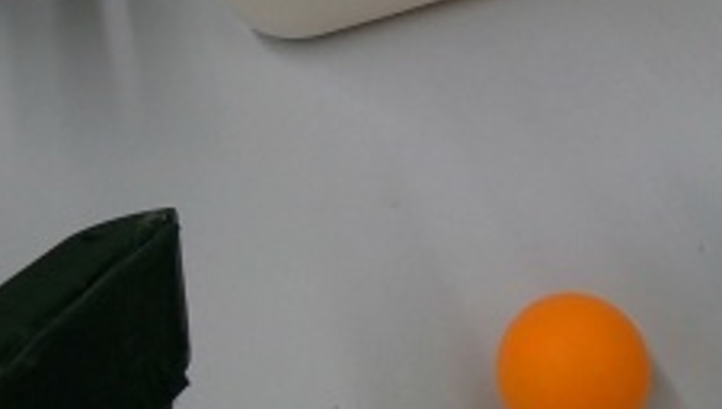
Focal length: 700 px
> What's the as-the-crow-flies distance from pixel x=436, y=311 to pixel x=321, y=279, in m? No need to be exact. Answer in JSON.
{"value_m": 0.04}
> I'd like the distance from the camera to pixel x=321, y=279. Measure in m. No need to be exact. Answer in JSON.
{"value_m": 0.23}
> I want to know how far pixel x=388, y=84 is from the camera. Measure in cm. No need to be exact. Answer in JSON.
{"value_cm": 28}
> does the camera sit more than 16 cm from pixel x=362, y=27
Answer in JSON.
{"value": true}
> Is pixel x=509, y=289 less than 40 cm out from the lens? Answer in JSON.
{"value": true}
